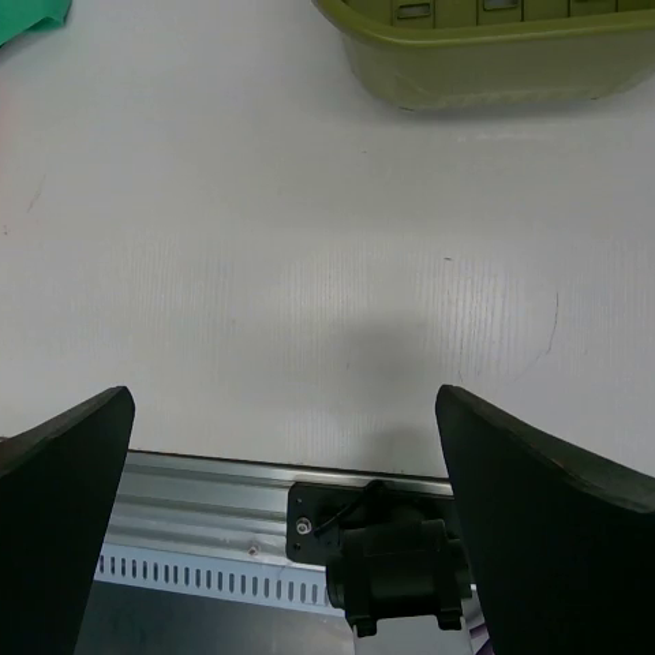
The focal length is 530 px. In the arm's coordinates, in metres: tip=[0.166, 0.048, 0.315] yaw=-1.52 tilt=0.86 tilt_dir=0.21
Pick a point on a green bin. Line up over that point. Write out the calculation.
Green bin: at (438, 53)
Spot straight below the gripper: (353, 341)
Error right in the image ≈ 0.058 m
Error up in the image ≈ 0.168 m
Image right, in the arm's axes = (cos(yaw), sin(yaw)) = (cos(-1.52), sin(-1.52)) = (0.051, -0.999)
Image up, in the arm's axes = (-sin(yaw), cos(yaw)) = (0.999, 0.051)
Move = error right × image right + error up × image up = 0.058 × (0.051, -0.999) + 0.168 × (0.999, 0.051) = (0.171, -0.049) m
Target = tip + move = (0.166, 0.048) + (0.171, -0.049) = (0.337, -0.001) m
Length of the move = √(0.171² + (-0.049)²) = 0.178 m
Already lined up (within 0.02 m)? 0.178 ≥ 0.02, so no
